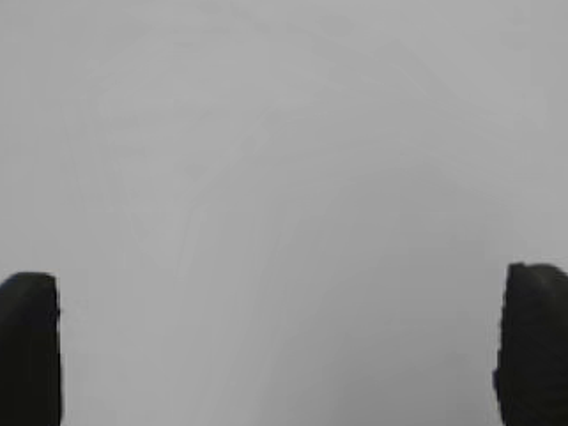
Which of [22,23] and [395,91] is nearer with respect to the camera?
[395,91]

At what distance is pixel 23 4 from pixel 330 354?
272 mm

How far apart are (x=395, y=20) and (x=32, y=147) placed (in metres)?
0.202

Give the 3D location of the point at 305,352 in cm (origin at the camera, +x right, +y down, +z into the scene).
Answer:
(0.9, 5.8, 36.7)

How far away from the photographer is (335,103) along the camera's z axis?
43.8cm

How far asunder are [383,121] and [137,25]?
0.150 m

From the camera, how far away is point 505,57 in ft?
1.465

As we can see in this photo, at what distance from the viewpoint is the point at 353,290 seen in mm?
380

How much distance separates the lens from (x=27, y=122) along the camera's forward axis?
0.442m

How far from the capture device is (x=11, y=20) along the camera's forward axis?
48.3 cm

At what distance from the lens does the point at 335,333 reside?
370 millimetres

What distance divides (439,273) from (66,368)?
0.164 m

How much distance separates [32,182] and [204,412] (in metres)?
0.146

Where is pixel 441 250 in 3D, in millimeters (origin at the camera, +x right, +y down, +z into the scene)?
(70, 16, 389)

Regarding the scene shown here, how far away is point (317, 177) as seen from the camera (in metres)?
0.414

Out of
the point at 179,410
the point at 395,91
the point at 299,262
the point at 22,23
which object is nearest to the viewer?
the point at 179,410

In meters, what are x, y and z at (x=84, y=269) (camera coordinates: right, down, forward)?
(-0.090, 0.025, 0.395)

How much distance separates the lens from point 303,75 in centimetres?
44.9

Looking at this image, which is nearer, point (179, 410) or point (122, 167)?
point (179, 410)

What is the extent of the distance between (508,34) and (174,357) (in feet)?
0.796

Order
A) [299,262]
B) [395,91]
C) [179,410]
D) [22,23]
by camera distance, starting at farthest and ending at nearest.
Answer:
[22,23] → [395,91] → [299,262] → [179,410]

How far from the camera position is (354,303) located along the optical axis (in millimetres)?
377

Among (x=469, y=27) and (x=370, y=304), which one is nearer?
(x=370, y=304)
